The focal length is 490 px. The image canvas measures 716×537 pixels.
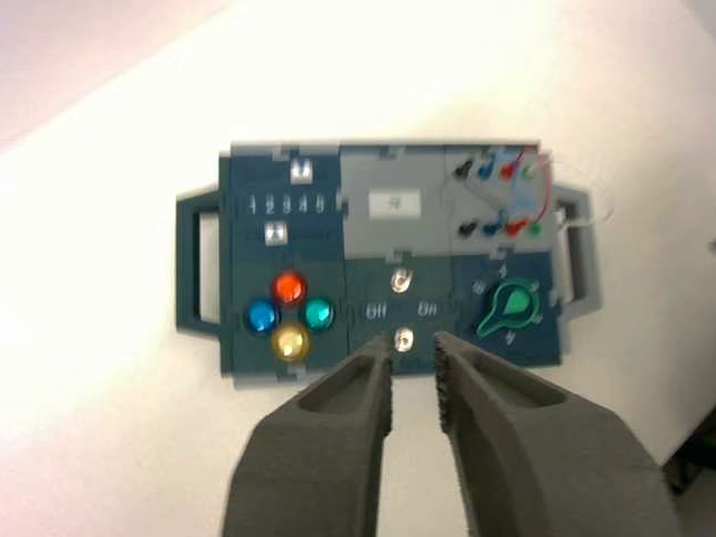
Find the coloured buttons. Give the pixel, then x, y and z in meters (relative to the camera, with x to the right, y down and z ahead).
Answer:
(290,342), at (-0.057, 0.064, 0.418)

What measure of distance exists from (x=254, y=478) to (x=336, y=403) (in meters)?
0.025

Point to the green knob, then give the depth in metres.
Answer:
(519,303), 0.428 metres

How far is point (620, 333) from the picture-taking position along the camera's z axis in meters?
0.546

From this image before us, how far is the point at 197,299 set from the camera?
0.441m

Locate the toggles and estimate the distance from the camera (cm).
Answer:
(403, 281), 44.3 cm

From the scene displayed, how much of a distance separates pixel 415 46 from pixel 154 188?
13.39 inches

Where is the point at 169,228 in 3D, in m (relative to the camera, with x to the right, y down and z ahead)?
(-0.197, -0.042, 0.517)

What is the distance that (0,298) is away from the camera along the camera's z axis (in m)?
0.493

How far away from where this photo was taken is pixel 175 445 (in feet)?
1.602

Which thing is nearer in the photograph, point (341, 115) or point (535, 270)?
point (535, 270)

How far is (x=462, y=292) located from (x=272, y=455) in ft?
1.274

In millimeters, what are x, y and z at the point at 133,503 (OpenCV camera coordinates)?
(-218, 230, 477)

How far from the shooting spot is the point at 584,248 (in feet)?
1.527

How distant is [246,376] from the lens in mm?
419

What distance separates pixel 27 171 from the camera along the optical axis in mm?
514

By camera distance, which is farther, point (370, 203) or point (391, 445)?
point (391, 445)

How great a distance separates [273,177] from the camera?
44.4 cm

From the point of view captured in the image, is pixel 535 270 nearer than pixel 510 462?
No

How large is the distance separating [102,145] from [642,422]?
669mm
